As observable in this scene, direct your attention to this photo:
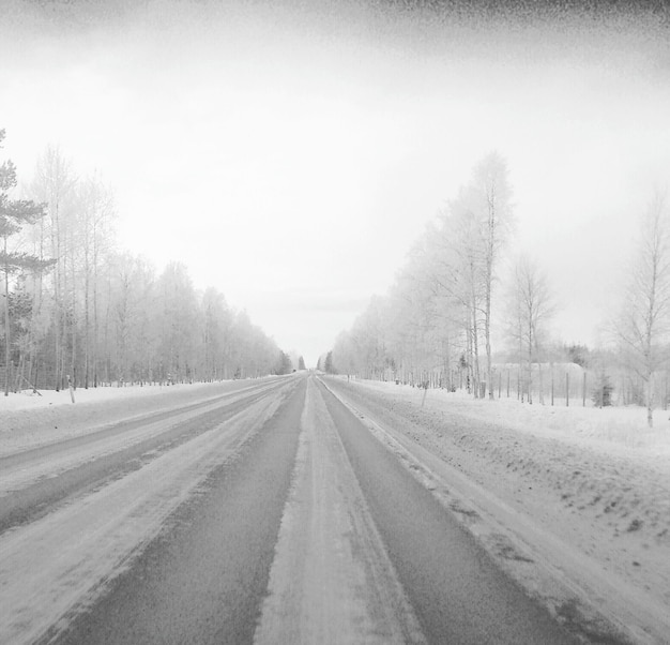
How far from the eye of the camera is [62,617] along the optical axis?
256 centimetres

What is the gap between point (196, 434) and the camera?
10305 millimetres

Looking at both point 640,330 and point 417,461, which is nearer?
point 417,461

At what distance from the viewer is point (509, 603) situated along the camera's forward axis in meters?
2.84

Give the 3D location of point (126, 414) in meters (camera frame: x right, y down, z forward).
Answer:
(-7.20, 3.16, 15.12)

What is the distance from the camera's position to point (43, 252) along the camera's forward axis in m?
27.4

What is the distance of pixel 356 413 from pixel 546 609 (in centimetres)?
1381

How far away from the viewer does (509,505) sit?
5180 millimetres

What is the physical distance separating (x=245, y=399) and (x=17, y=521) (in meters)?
19.3

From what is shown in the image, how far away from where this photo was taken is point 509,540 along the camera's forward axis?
402 centimetres

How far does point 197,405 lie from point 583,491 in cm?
1615

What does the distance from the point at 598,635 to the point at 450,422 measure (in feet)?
38.1

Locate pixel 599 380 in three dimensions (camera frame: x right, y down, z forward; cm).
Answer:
(2576, 567, 4253)

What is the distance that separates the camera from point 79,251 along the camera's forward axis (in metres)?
30.2

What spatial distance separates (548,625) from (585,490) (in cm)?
385

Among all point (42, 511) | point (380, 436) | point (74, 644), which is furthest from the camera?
point (380, 436)

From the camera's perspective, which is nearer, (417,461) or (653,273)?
(417,461)

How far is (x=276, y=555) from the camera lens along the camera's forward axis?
3.58m

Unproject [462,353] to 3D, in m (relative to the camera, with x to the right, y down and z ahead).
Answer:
(10.80, 2.58, 36.94)

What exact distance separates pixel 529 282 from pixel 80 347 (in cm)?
4578

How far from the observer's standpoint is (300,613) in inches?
105

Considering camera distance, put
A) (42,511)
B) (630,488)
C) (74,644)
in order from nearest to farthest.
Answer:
(74,644)
(42,511)
(630,488)

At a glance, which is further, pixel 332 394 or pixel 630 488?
pixel 332 394
